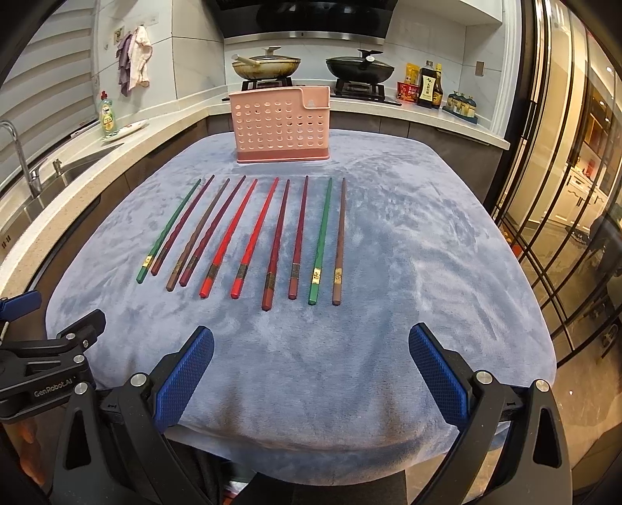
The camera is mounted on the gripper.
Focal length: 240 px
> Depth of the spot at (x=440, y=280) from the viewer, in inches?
About 9.0 inches from the camera.
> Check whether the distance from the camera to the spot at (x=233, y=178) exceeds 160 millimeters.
yes
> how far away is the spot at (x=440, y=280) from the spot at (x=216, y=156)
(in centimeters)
~49.6 centimeters
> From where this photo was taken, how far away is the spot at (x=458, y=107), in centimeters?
Around 92.7 centimeters.
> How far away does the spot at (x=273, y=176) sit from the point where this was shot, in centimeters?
The spot at (x=273, y=176) sits about 39.0 centimeters away.
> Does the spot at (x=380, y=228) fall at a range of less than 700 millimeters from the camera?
yes
